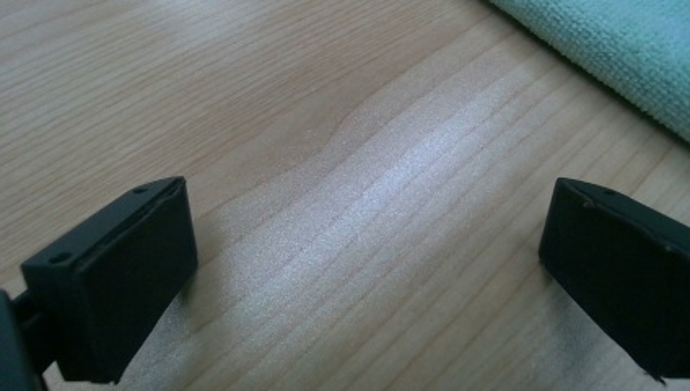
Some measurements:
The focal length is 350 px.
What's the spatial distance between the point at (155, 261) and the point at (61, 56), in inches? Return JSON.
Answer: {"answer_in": 4.0}
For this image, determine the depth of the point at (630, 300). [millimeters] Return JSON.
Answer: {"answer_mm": 64}
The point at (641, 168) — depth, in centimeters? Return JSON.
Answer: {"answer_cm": 10.8}
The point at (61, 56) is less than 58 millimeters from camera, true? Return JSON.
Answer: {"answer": false}
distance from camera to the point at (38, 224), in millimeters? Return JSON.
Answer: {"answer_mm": 98}
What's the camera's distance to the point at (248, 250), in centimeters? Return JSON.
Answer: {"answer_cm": 9.6}
